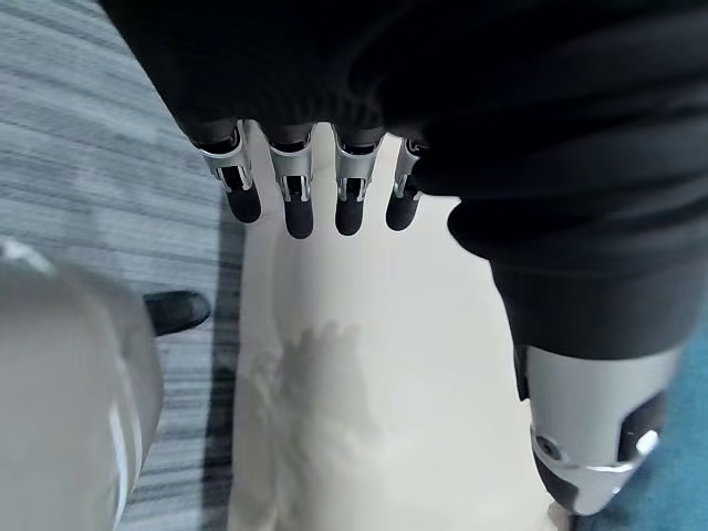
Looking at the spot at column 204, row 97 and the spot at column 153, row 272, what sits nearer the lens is the spot at column 204, row 97.
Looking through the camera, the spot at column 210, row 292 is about 578 mm away.
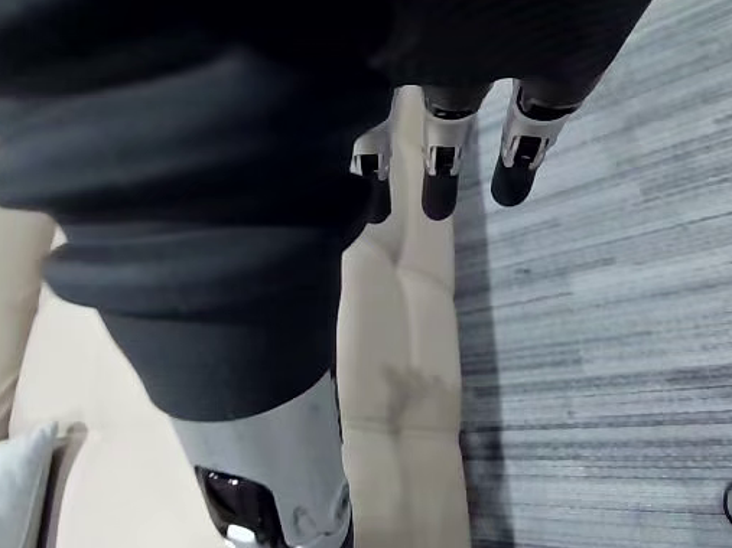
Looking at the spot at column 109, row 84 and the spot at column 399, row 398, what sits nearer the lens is the spot at column 109, row 84.
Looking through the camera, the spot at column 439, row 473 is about 542 mm away.
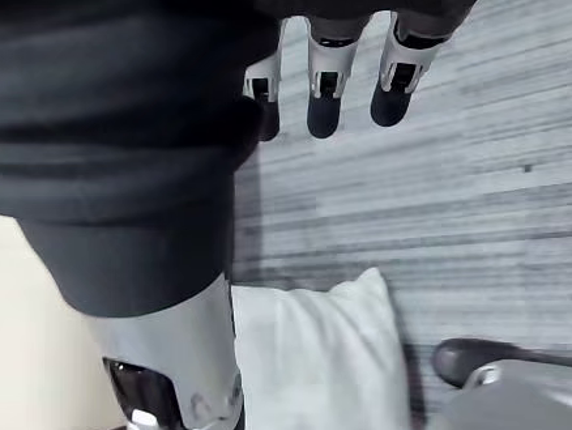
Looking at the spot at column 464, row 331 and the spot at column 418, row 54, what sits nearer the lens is the spot at column 418, row 54.
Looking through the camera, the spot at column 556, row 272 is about 507 mm away.
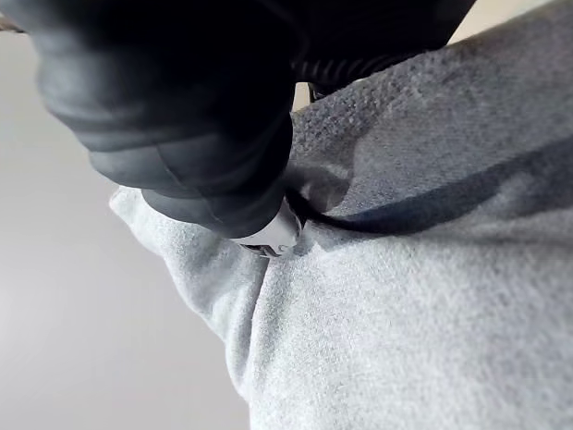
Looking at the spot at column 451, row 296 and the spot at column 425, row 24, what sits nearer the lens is the spot at column 425, row 24.
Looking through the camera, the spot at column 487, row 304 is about 81 mm away.
